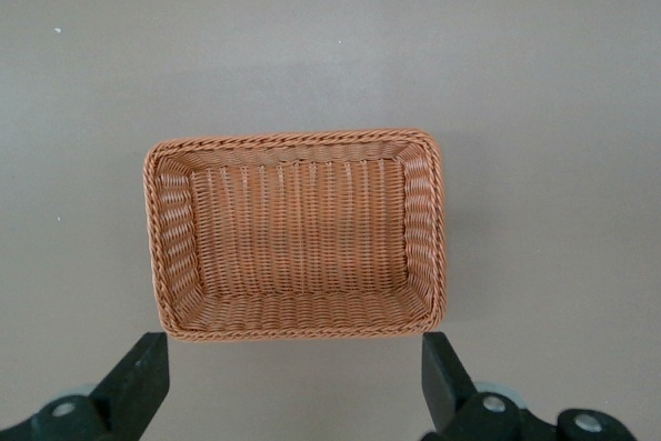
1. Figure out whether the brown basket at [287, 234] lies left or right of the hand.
left
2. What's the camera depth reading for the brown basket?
55.6 centimeters
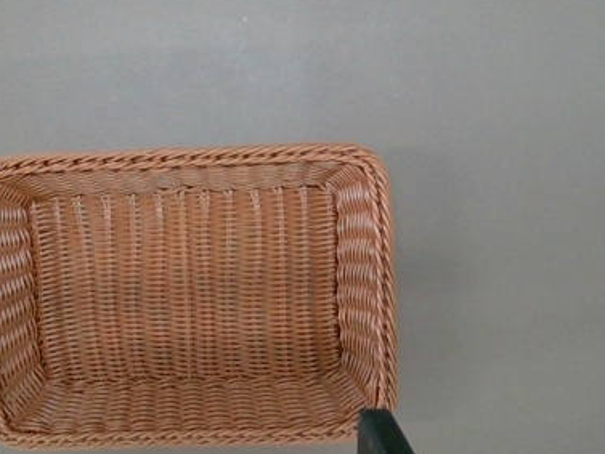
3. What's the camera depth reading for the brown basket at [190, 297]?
55.8 centimeters
